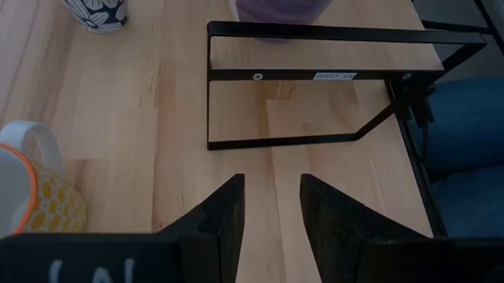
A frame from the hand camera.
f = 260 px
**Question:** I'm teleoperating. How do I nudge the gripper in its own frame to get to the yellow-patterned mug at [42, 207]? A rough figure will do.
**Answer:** 15 centimeters to the left, 4 centimeters down and 5 centimeters forward, gripper frame.

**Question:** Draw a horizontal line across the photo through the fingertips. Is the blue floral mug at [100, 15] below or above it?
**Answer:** In the photo, the blue floral mug at [100, 15] is above the fingertips.

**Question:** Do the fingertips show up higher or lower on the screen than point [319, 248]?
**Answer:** The fingertips are higher in the shot.

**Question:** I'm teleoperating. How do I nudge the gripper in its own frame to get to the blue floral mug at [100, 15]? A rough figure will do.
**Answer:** 20 centimeters to the left, 10 centimeters up and 25 centimeters forward, gripper frame.

